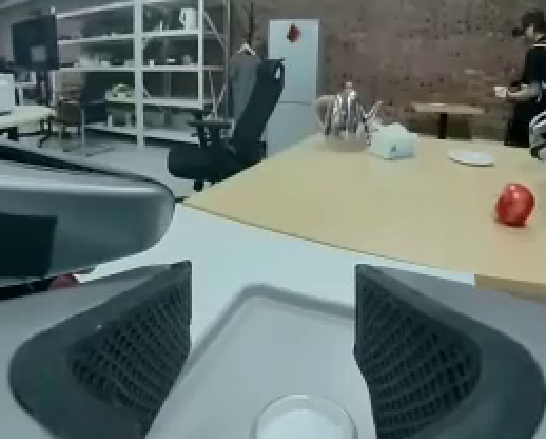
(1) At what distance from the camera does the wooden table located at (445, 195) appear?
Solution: 72.8cm
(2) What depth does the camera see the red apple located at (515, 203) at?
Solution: 56.0cm
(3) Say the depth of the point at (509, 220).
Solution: 57.8cm
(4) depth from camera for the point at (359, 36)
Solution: 301.4cm
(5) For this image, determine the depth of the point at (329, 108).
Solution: 110.0cm
